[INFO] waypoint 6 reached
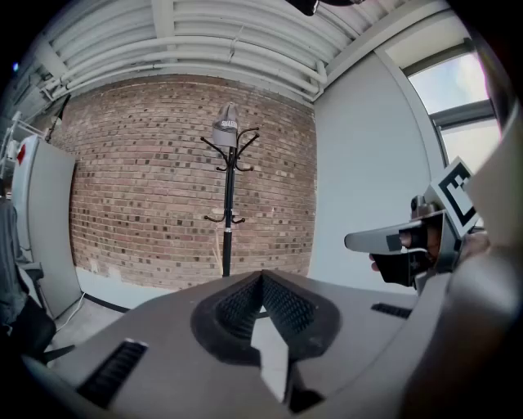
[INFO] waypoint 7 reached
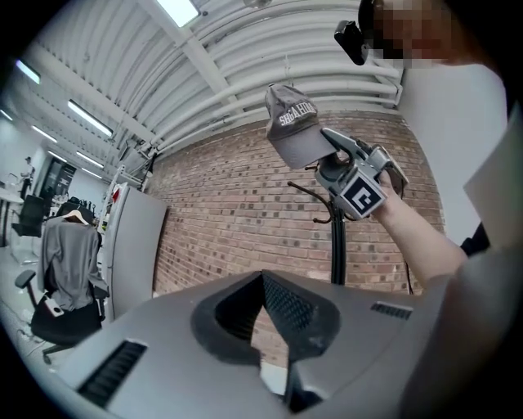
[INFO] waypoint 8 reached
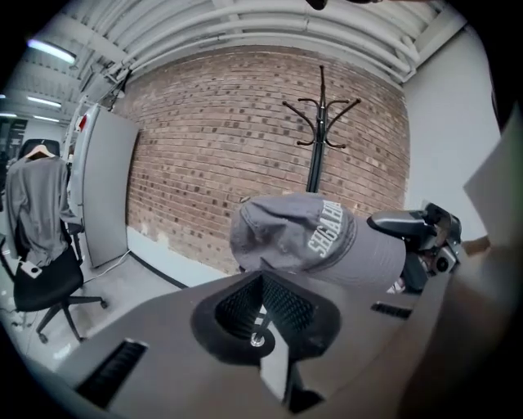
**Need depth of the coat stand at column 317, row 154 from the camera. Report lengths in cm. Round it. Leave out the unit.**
51

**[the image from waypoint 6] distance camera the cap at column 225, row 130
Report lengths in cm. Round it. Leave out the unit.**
55

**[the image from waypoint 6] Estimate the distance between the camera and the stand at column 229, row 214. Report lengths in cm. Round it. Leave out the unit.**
75

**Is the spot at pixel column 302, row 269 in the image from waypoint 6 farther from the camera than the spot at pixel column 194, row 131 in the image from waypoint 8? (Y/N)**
Y

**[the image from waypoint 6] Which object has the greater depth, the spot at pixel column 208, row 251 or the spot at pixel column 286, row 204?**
spot at pixel column 286, row 204

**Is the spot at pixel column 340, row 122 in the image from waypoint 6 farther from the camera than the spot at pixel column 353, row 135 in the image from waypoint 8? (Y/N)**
Y

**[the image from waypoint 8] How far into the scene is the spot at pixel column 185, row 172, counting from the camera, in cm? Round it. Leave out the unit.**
89

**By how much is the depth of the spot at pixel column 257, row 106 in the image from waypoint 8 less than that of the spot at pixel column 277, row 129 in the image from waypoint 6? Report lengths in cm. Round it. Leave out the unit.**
43

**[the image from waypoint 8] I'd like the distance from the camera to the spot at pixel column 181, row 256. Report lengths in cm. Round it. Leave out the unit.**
98

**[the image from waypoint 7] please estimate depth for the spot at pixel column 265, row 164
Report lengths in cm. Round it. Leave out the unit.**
104

